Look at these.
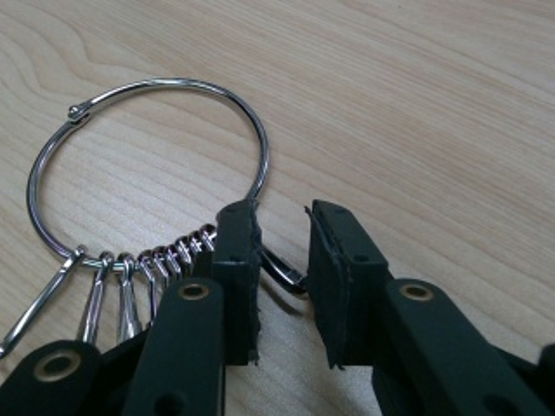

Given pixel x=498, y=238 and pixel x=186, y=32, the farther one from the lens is pixel x=186, y=32.
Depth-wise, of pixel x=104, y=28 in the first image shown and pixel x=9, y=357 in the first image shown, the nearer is pixel x=9, y=357 in the first image shown.
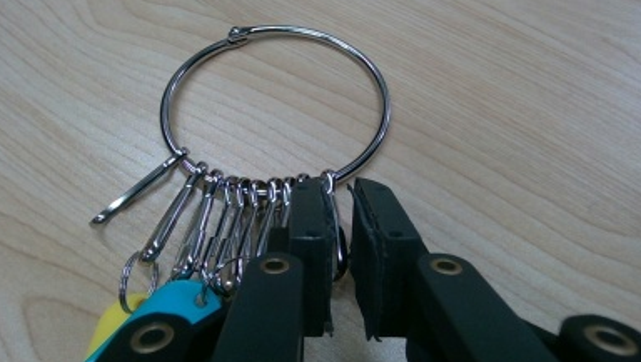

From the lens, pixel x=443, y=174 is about 0.133 meters away.
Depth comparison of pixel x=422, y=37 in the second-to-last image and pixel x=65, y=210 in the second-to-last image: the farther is pixel x=422, y=37 in the second-to-last image.
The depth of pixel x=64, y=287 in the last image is 0.107 meters.
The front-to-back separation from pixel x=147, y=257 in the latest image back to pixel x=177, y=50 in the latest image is 0.044 meters.
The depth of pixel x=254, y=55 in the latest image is 0.157 meters.
